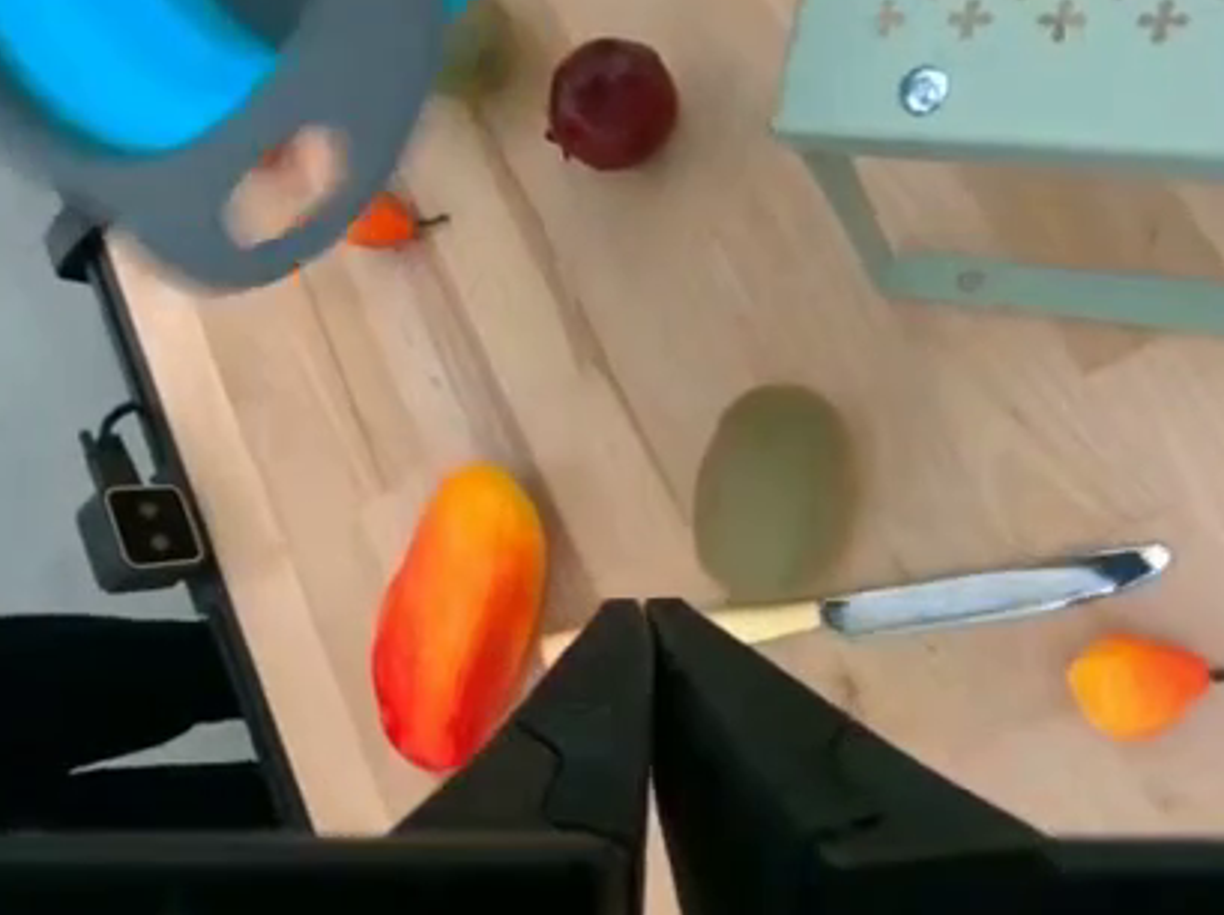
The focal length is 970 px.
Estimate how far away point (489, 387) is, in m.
0.412
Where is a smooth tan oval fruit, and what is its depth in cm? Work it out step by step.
Location: (773, 506)
Edges: (775, 387), (775, 596)
Span in the image = 596 - 387 = 209 px
Real span ~ 6.8 cm
Depth = focal length * real span / span in the image = 970 * 6.8 / 209 = 31.6 cm
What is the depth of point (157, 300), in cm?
51.2
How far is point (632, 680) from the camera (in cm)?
8.2
